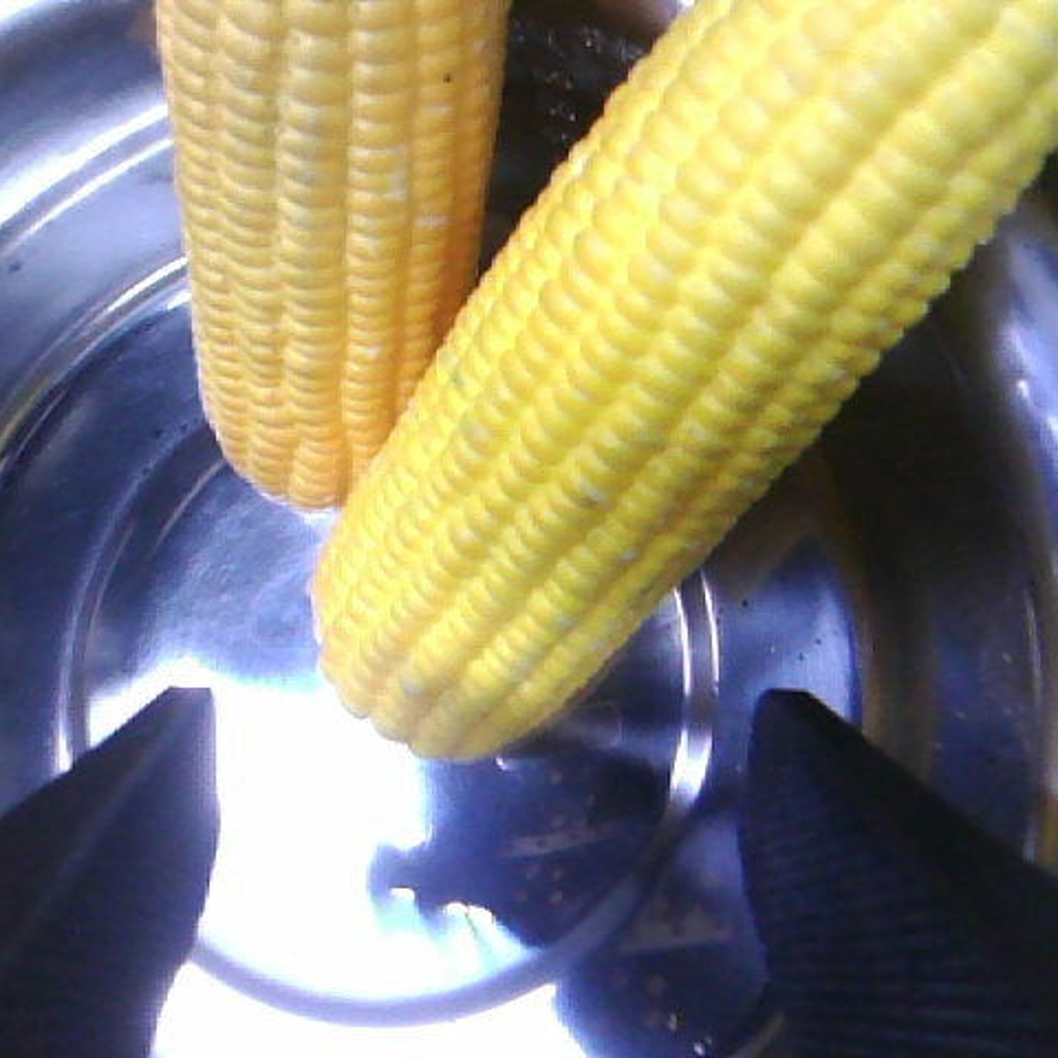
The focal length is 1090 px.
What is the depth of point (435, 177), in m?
0.153
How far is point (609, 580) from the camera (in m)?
0.159
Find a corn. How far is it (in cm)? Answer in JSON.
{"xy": [768, 203], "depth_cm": 12.5}
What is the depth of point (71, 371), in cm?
22.3
